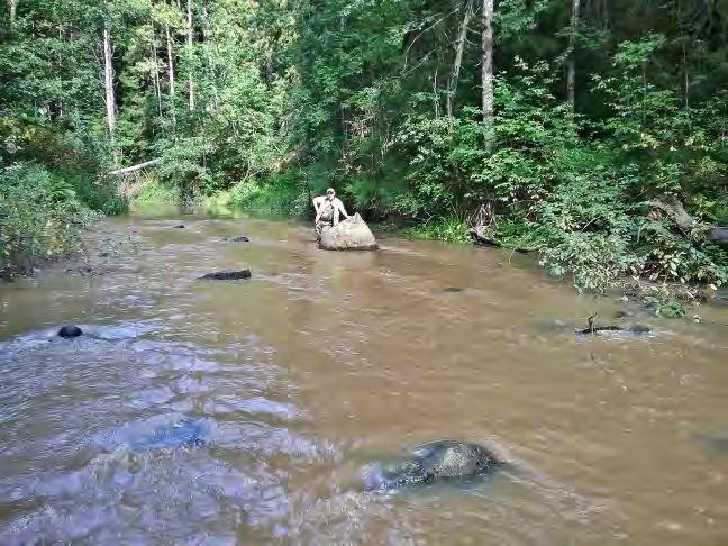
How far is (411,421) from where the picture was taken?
4730mm

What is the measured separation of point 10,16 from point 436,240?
38.0 feet

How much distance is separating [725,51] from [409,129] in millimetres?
7063

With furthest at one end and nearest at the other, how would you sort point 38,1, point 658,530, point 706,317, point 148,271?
point 38,1 > point 148,271 > point 706,317 > point 658,530

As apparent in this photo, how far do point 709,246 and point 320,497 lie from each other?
8215 mm

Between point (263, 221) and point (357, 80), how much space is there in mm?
5874

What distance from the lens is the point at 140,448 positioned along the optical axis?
13.9ft

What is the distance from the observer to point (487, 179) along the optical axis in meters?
13.9

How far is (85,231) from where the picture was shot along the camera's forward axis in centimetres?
1588

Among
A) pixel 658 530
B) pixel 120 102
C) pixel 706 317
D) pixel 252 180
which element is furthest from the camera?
pixel 120 102

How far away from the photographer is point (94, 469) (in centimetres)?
395

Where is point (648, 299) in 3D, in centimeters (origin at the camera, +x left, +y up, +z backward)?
(-378, -35, -811)

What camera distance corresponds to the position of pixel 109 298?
863cm

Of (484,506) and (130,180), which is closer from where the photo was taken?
(484,506)

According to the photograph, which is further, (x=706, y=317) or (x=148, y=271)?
(x=148, y=271)

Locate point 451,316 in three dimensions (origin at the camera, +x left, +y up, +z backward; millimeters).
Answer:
(-1129, -561, -7930)

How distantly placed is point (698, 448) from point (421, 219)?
1301 centimetres

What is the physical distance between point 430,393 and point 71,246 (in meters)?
7.82

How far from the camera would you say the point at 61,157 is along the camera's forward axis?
1836 centimetres

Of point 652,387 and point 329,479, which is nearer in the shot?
point 329,479

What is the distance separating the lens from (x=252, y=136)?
2902cm

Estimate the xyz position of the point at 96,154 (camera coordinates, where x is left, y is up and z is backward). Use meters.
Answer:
(9.61, 4.25, -21.94)

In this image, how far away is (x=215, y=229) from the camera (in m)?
17.9
